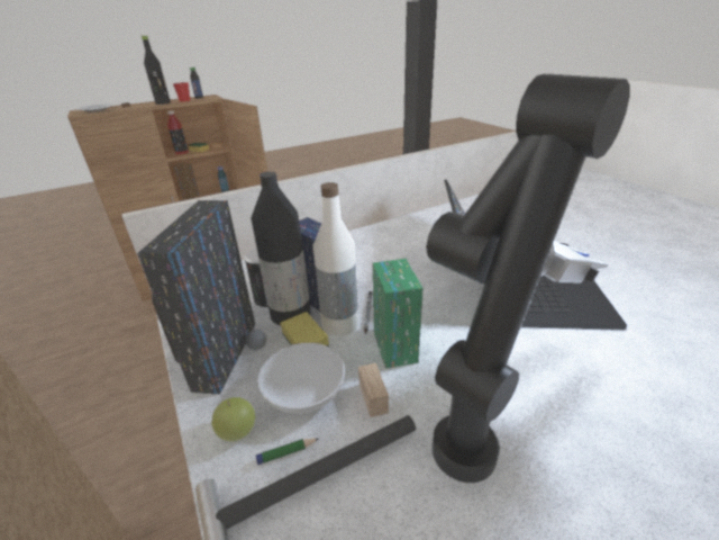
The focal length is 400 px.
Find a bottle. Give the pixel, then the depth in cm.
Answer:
(335, 268), 71.6 cm

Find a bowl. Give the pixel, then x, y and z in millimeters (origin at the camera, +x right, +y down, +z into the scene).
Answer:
(301, 377), at (-102, 190, 706)

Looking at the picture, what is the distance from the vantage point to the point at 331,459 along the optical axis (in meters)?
0.549

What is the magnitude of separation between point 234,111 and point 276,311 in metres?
1.611

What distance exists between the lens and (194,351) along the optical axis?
0.633 m

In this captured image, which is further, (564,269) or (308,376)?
(308,376)

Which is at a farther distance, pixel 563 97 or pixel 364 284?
pixel 364 284

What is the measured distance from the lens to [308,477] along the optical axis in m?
0.532

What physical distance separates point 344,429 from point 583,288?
24.44 inches

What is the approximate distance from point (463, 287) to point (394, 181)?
524 millimetres

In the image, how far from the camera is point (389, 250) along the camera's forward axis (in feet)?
3.566

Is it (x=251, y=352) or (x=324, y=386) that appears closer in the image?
(x=324, y=386)

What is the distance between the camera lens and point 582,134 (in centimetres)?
35.8

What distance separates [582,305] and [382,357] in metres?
0.445

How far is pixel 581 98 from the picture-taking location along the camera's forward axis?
0.353 m

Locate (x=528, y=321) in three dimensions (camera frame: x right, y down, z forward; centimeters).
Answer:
(33.9, 10.2, 79.9)

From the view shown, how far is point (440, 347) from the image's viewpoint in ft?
2.504

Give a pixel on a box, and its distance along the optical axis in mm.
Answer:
(397, 312), 656 mm

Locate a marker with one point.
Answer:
(283, 450)

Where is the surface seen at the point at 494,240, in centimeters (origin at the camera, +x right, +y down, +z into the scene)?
(15.5, -3.4, 45.6)

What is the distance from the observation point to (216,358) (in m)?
0.665
